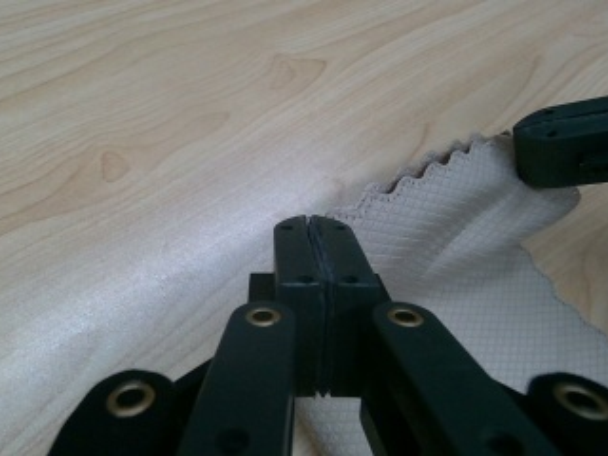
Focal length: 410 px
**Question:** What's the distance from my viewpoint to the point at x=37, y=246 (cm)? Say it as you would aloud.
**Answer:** fourteen centimetres

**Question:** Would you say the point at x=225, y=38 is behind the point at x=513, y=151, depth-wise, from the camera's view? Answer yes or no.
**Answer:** yes

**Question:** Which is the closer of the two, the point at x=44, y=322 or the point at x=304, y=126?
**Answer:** the point at x=44, y=322

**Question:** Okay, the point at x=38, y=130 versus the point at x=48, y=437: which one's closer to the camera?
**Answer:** the point at x=48, y=437

